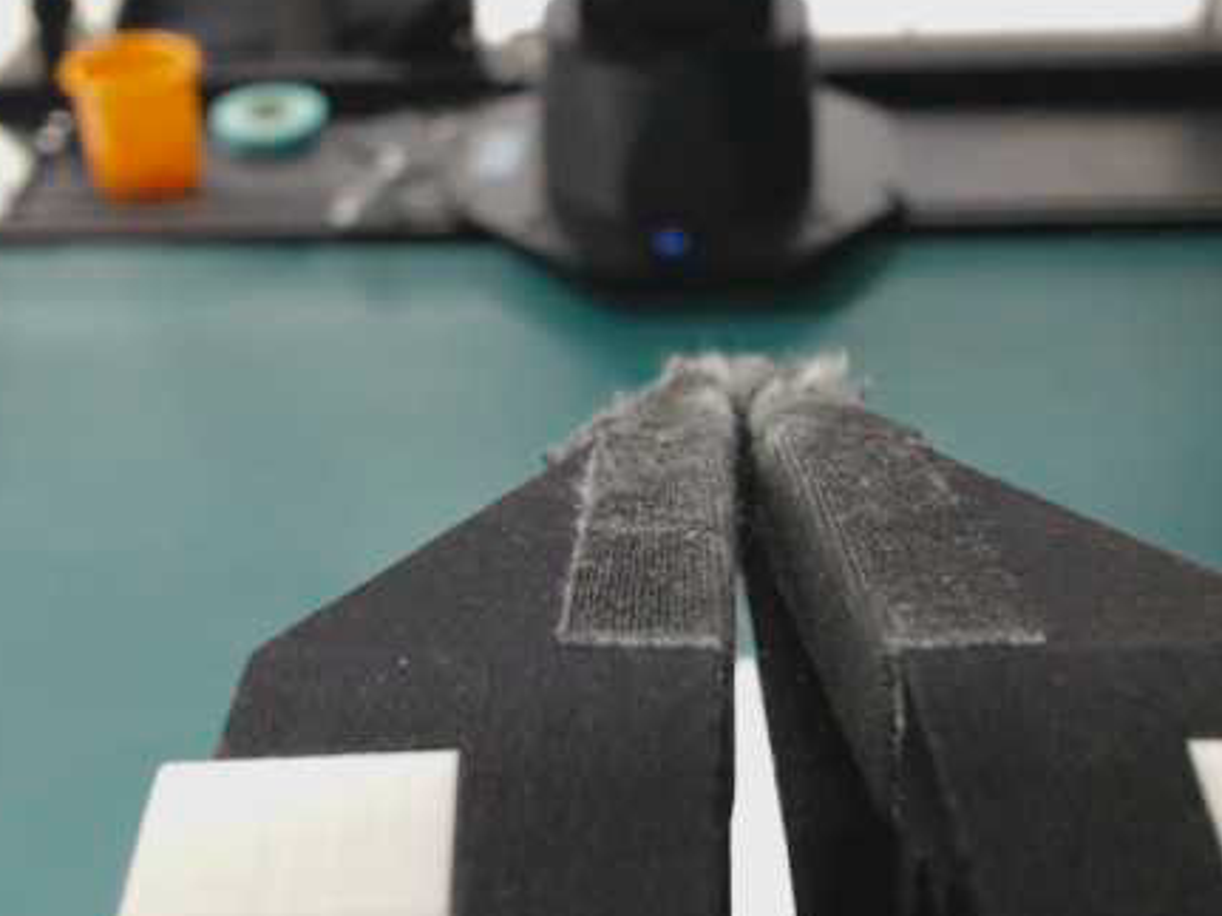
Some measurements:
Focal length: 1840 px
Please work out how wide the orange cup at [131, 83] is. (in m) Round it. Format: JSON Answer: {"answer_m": 0.05}
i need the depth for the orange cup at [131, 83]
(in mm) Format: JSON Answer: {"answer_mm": 779}
